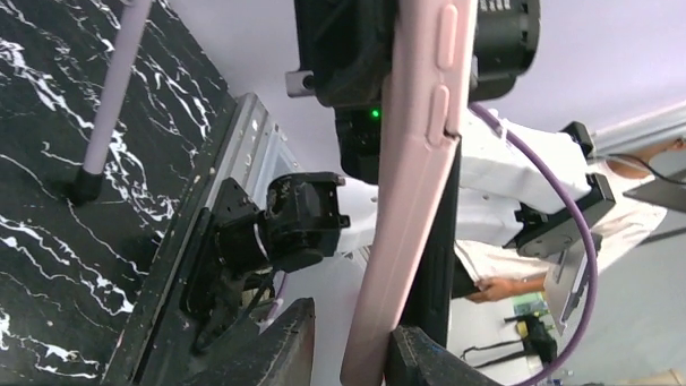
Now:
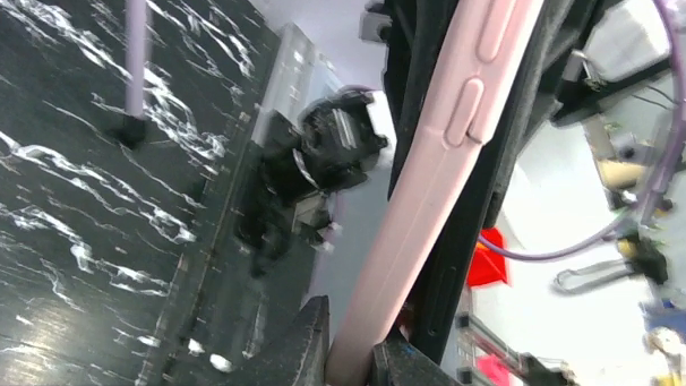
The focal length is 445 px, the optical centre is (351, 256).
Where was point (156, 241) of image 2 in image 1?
[95, 315]
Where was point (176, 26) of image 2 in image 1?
[142, 82]
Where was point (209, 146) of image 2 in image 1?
[164, 210]
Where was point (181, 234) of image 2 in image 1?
[124, 307]
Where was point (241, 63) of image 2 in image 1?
[203, 127]
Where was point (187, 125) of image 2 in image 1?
[143, 185]
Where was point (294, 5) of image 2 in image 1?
[259, 77]
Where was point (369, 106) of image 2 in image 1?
[338, 188]
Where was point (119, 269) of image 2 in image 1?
[48, 349]
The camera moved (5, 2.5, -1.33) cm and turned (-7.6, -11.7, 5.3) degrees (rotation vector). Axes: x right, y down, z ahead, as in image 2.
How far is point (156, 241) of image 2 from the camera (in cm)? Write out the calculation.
In image 1: (95, 315)
Lens distortion: small
With the camera's turn undone = (95, 315) rotated by (7.6, 11.7, -5.3) degrees = (210, 270)
Parallax in x = 210 - 156 = 54 px
Pixels from centre = 210 - 351 = -141 px
Depth = (focal length * move right - pixels from centre * move ahead) / parallax = (445 * 5 - (-141) * (-1.33)) / 54 = (2225 - 187.53) / 54 = 2037.47 / 54 = 37.7 cm
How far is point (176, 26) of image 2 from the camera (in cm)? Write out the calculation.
In image 1: (142, 82)
Lens distortion: small
With the camera's turn undone = (142, 82) rotated by (7.6, 11.7, -5.3) degrees = (219, 42)
Parallax in x = 219 - 176 = 43 px
Pixels from centre = 219 - 351 = -132 px
Depth = (focal length * move right - pixels from centre * move ahead) / parallax = (445 * 5 - (-132) * (-1.33)) / 43 = (2225 - 175.56) / 43 = 2049.44 / 43 = 47.7 cm
